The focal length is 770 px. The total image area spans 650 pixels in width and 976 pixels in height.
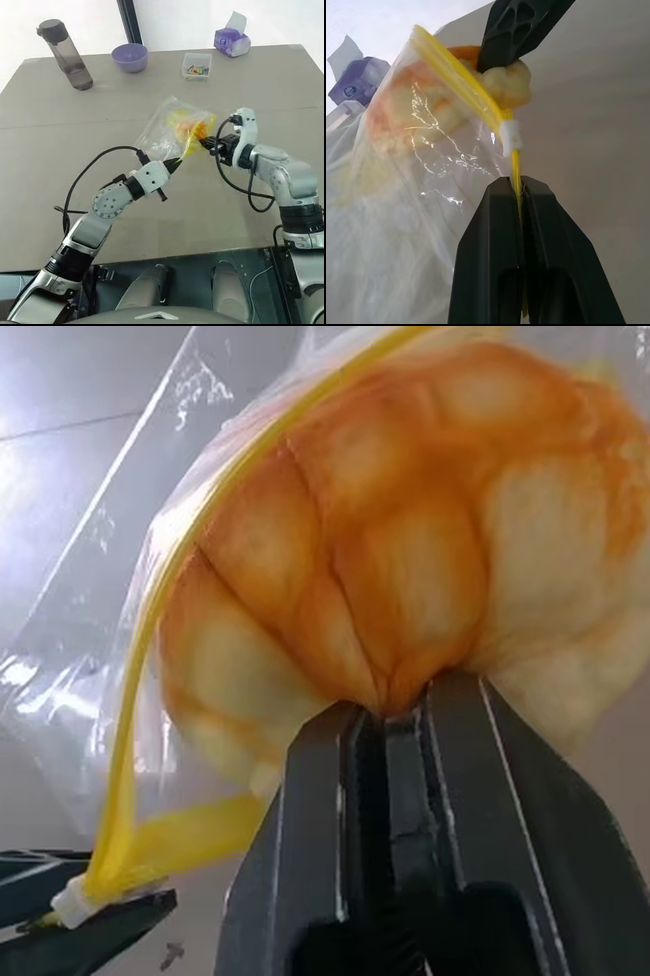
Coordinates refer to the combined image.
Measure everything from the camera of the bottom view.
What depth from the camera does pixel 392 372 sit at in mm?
91

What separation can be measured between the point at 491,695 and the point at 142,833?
0.197ft

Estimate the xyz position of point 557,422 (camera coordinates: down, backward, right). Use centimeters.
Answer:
(-2.7, -8.9, 2.7)

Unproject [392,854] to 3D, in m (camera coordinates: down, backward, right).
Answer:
(0.019, -0.072, 0.006)

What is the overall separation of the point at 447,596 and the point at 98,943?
128 mm

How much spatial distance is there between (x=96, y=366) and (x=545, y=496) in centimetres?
51.1

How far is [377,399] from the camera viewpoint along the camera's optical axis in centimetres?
8.9

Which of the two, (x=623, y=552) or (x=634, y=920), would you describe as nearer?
(x=634, y=920)

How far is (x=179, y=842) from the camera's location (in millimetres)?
115

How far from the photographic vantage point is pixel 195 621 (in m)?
0.095

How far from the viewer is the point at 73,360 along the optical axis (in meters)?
0.556

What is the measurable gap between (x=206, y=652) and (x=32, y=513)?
1.372ft

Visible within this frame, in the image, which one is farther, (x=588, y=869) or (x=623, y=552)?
(x=623, y=552)

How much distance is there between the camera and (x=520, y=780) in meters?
0.068

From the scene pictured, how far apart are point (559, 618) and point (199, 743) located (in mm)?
51

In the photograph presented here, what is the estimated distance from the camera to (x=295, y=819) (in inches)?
2.82

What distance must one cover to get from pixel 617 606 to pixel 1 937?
0.153 m

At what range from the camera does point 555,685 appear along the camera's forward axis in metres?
0.099

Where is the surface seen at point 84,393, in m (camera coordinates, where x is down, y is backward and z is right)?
(-0.174, -0.516, -0.162)

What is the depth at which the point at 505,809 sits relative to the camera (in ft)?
0.214

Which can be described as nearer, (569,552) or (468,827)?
(468,827)
